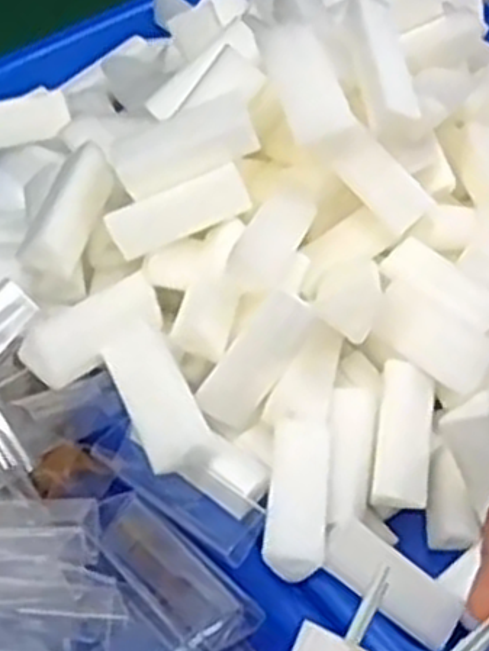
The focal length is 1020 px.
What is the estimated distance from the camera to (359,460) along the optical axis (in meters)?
0.316

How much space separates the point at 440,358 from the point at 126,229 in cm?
10.8

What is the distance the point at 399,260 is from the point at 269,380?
0.210 feet

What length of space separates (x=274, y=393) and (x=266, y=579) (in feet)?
0.184

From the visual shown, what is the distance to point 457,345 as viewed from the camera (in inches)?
12.67

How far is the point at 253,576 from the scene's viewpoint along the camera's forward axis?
302mm

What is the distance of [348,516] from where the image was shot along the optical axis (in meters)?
0.304

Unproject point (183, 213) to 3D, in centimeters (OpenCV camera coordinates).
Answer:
(-1.9, -3.6, 33.5)

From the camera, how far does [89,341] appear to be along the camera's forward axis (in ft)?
1.042

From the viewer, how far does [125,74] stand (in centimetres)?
45.8

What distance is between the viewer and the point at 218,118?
0.328m

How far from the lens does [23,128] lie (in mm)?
408

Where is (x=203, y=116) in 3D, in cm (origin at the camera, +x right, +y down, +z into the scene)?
(-1.2, -6.6, 32.7)

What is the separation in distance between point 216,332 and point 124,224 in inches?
1.88

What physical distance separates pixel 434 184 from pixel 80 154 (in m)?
0.125

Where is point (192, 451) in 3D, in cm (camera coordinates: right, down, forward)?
(-1.5, 3.7, 30.2)

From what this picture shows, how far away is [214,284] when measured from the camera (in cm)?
31.5

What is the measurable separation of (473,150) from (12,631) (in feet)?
0.745
